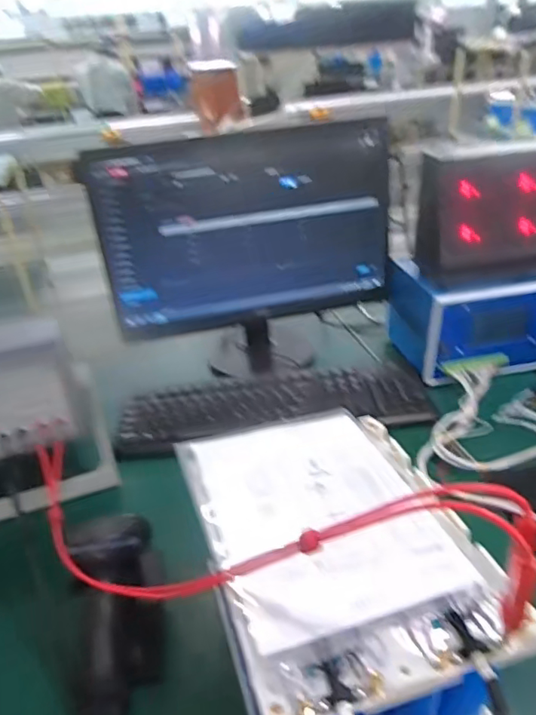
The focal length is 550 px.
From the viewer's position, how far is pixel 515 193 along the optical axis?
74.8 cm

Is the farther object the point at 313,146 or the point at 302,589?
the point at 313,146

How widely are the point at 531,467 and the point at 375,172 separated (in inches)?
18.69

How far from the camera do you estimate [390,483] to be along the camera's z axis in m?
0.421

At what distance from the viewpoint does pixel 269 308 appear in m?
0.867

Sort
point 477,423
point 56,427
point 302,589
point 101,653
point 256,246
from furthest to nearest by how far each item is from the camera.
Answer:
1. point 256,246
2. point 477,423
3. point 56,427
4. point 101,653
5. point 302,589

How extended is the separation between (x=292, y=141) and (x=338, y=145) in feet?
0.225

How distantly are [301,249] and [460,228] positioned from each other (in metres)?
0.225

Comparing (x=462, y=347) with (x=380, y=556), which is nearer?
(x=380, y=556)

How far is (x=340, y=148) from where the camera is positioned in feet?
2.667

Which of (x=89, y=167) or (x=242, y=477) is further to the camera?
(x=89, y=167)

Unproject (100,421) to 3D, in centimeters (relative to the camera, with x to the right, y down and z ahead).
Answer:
(-20.1, 7.7, 65.4)

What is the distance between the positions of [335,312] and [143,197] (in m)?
0.421

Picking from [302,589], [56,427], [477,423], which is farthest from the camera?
[477,423]

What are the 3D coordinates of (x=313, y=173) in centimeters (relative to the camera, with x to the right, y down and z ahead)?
(6.7, -26.5, 81.9)

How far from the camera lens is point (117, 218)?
2.535ft

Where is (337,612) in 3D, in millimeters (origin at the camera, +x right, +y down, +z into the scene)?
(44, 162, 335)

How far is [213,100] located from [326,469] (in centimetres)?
252.2

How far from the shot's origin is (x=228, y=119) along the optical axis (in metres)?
2.678

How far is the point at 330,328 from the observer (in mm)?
1026

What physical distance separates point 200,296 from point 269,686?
62.2 centimetres

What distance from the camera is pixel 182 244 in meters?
0.809

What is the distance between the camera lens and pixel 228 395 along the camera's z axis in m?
0.790
